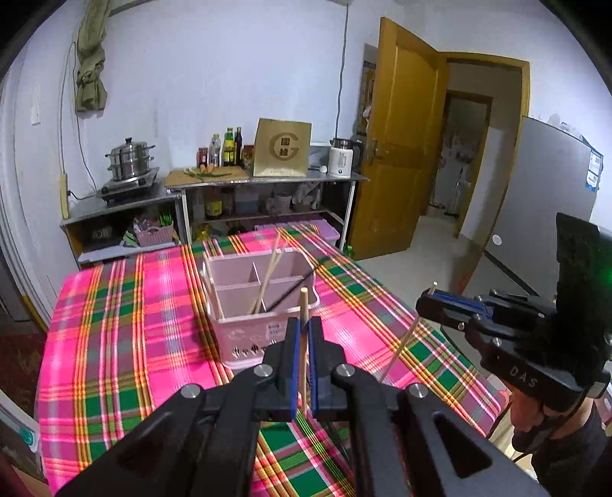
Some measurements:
Okay, the spot at (139, 338) versus the spot at (183, 272): which one's closer to the camera?

The spot at (139, 338)

checking depth order, the spot at (383, 104) or the caddy at (260, 306) nearer the camera?

The caddy at (260, 306)

Need depth of the spot at (387, 96) from the camera.

Approximately 1196 mm

What's the depth to the spot at (286, 177)?

Approximately 1205 mm

between the spot at (144, 100) and the spot at (380, 173) which is further from camera

The spot at (380, 173)

What's the straight distance from the spot at (380, 173) over to the spot at (139, 338)?

Approximately 1646 mm

